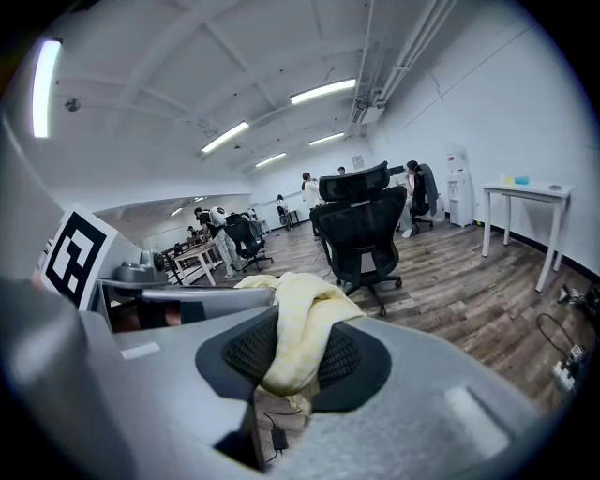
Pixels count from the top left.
The photo places pixel x=368, y=132 at a depth of 438 cm.
Measured point to point, pixel x=185, y=262 and pixel x=255, y=151 are 497 cm apart.
In this image, the depth of pixel x=286, y=271 is roughly 222 cm.
Pixel x=342, y=281 is at a depth of 146 cm.
Between pixel x=185, y=262 and pixel x=273, y=247, the greater distance from the camera belongs to pixel x=185, y=262.
From the lens, pixel x=339, y=138 is about 496 cm away.
